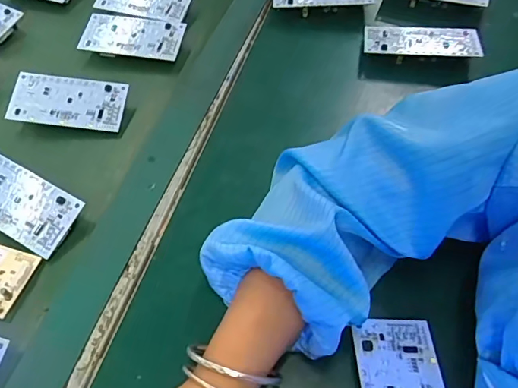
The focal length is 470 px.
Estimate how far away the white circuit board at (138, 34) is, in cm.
53.8
